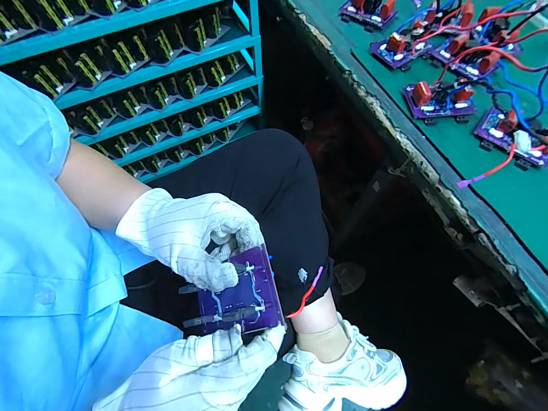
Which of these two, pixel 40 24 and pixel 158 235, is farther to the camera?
pixel 40 24

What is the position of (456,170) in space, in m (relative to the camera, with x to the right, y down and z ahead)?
(0.250, -0.048, 0.352)

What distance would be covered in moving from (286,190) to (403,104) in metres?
0.229

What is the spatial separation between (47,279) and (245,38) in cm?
68.3

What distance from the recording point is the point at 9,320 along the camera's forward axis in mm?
181

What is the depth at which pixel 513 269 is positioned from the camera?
0.993 ft

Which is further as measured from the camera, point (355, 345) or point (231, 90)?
point (231, 90)

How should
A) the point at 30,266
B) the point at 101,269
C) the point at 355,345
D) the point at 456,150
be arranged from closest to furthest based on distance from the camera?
the point at 30,266 < the point at 101,269 < the point at 456,150 < the point at 355,345

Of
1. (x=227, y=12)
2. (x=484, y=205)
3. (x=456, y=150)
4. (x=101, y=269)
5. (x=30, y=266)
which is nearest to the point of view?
(x=30, y=266)

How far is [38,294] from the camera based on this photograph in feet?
0.644

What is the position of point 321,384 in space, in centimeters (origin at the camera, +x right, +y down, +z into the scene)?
(7.6, 28.6, 41.0)

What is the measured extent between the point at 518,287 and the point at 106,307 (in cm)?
47.6

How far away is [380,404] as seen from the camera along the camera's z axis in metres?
0.438

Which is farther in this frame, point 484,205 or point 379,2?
point 379,2

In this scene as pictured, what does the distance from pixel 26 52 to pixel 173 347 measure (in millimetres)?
654

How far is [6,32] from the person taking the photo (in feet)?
1.596

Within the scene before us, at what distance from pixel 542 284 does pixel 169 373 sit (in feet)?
1.298

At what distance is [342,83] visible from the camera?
0.477 meters

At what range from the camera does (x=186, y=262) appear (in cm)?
19.9

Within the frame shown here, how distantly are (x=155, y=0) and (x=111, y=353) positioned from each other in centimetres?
65.0

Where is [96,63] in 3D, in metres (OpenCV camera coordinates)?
(-0.416, -0.332, 0.602)

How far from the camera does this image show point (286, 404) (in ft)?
1.341

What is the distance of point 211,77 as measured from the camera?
0.747 meters
